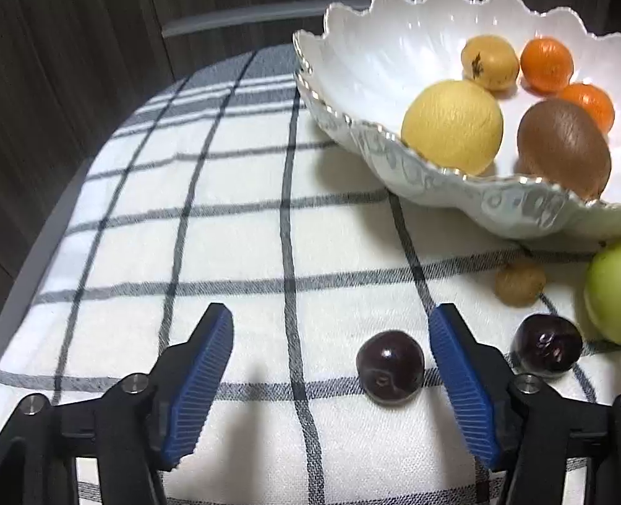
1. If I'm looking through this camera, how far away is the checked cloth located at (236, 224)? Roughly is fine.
~21 cm
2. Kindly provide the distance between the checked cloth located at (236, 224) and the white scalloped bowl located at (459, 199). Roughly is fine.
~12 cm
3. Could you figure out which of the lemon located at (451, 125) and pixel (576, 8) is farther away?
pixel (576, 8)
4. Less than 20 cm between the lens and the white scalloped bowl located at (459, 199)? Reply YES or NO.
YES
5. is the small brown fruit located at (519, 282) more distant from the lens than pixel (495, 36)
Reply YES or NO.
NO
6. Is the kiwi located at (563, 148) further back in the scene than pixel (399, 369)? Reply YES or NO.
YES
